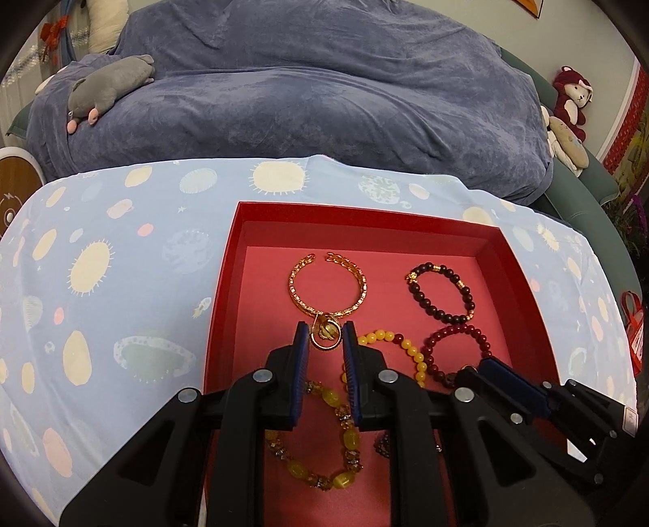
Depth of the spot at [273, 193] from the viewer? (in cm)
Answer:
approximately 25.0 cm
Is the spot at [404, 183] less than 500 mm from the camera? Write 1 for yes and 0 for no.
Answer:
1
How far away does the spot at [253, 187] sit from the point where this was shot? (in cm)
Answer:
approximately 25.1 cm
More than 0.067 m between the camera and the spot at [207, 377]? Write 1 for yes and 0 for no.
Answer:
1
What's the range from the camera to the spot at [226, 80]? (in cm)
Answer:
approximately 63.9 cm
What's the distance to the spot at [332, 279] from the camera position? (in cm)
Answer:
approximately 19.6 cm
